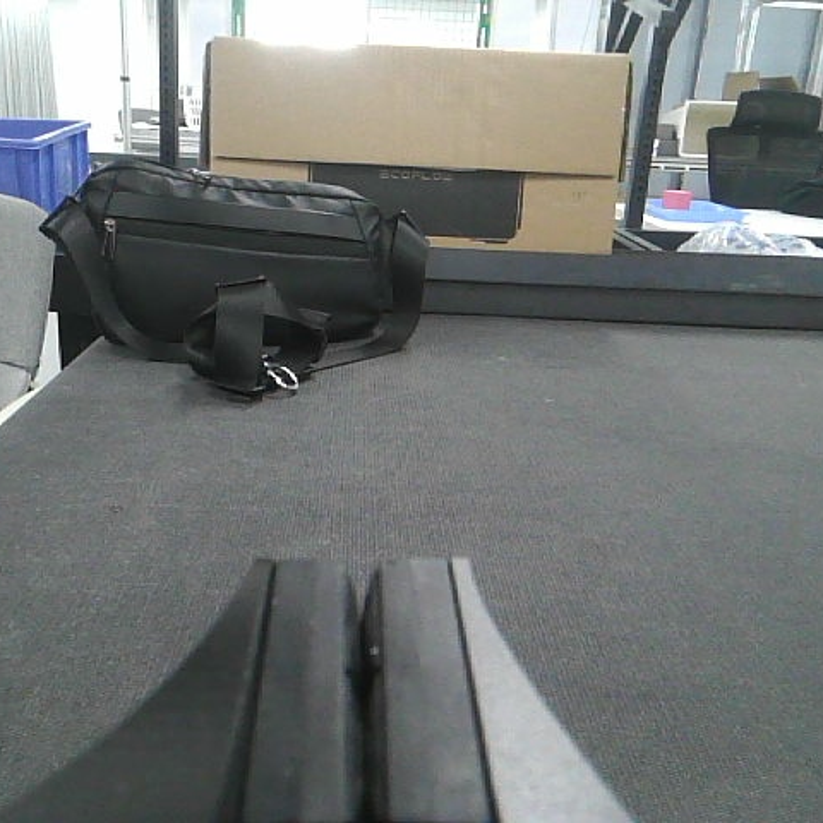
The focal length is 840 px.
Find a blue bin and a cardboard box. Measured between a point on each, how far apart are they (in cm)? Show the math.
Blue bin: at (35, 162), depth ~ 140.2 cm
Cardboard box: at (496, 144), depth ~ 89.3 cm
Gap in the image plane ~ 67.7 cm
Depth gap = 140.2 - 89.3 = 50.9 cm
Total distance = sqrt(gap in the image plane**2 + depth gap**2) = sqrt(67.7**2 + 50.9**2) = 84.7 cm
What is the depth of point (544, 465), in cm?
55.6
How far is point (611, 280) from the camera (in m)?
0.908
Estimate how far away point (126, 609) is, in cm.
39.0
